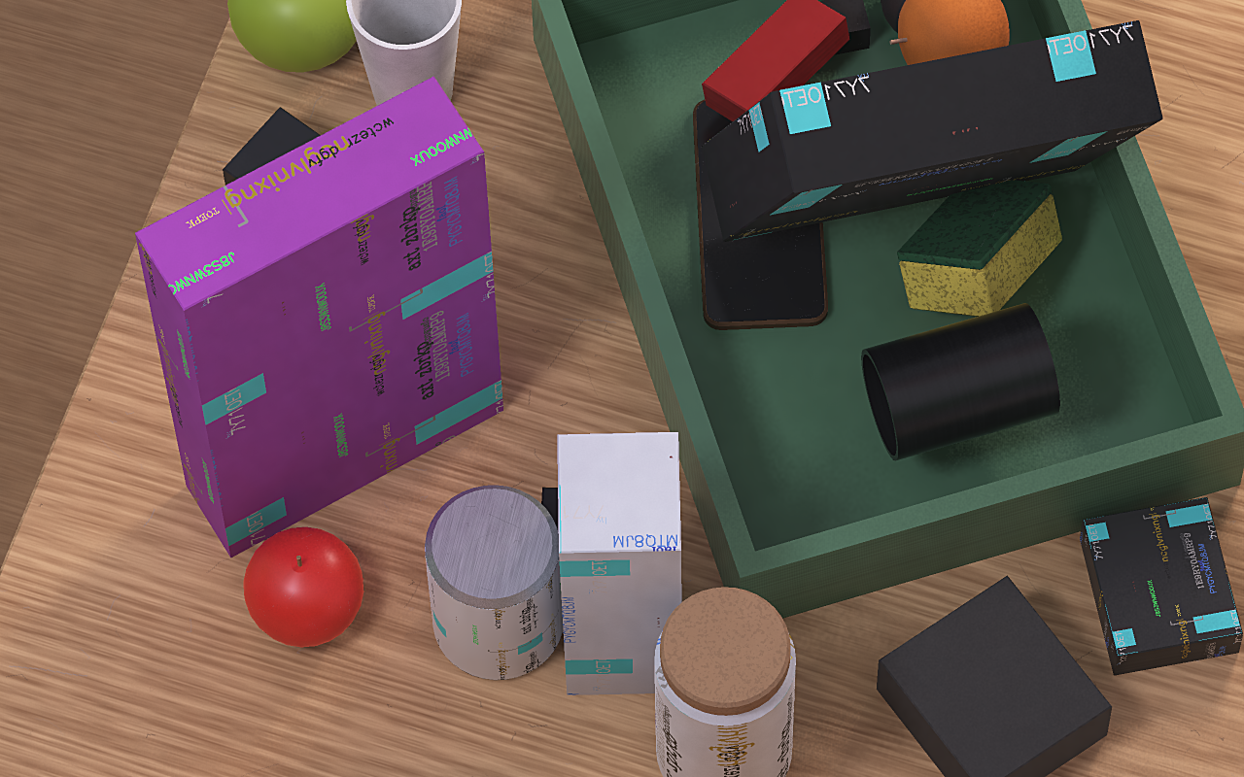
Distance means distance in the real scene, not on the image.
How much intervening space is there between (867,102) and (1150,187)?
21.4cm

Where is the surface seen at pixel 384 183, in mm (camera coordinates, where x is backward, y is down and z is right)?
(-2868, -107, -124)

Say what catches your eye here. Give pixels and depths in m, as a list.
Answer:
- sponge (980,248): 3.112 m

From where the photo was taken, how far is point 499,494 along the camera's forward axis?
9.904 feet

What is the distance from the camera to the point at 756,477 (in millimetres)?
3139

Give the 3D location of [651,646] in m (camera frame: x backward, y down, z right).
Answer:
(-3.023, 0.142, 0.016)

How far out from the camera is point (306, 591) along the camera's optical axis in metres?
3.051

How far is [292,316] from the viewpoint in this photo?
2.912 metres

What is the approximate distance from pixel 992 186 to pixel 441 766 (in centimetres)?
46.5

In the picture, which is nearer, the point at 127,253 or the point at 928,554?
the point at 928,554

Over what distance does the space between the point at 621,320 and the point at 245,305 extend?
14.62 inches

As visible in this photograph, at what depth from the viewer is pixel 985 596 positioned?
3.061 metres

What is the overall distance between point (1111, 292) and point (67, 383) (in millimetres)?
1191

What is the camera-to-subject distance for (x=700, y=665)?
2.926m

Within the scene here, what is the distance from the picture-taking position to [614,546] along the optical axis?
2907 millimetres

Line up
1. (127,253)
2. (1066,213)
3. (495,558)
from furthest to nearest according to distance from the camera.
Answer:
(127,253)
(1066,213)
(495,558)

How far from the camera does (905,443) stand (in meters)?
3.068
